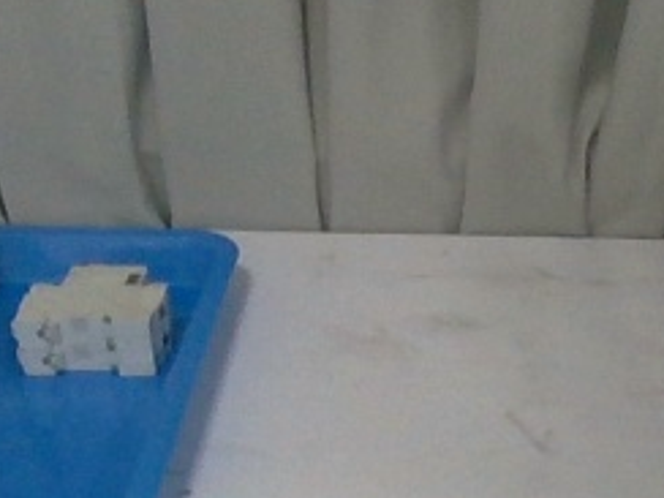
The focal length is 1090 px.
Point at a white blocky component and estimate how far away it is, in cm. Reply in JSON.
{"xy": [104, 317], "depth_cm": 58.0}
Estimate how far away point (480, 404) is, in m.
0.58
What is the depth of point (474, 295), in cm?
68.5
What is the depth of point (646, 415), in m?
0.58
